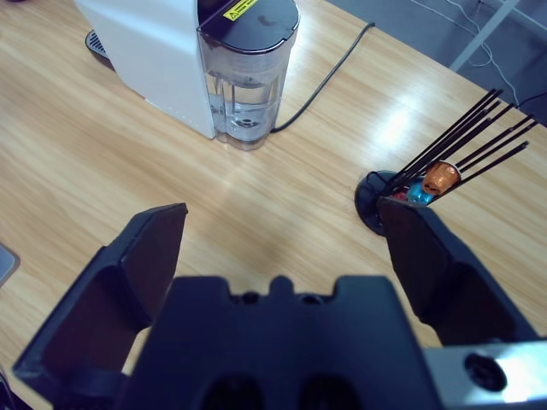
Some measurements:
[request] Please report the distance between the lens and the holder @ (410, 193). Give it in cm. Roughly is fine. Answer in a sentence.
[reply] The holder @ (410, 193) has a depth from the camera of 30 centimetres.
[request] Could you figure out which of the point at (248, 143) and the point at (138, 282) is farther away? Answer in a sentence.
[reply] Checking the point at (248, 143) against the point at (138, 282), the farther from the camera turns out to be the point at (248, 143).
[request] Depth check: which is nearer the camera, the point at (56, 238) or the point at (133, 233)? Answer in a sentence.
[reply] Of the point at (56, 238) and the point at (133, 233), the shallower in depth is the point at (133, 233).
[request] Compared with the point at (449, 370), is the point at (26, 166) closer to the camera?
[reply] no
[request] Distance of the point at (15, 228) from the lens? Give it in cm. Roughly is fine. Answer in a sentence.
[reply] In this image, the depth of the point at (15, 228) is roughly 31 centimetres.
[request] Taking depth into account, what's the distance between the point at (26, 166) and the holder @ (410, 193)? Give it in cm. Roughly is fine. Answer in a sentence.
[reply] A string stretched from the point at (26, 166) to the holder @ (410, 193) would measure 50 centimetres.
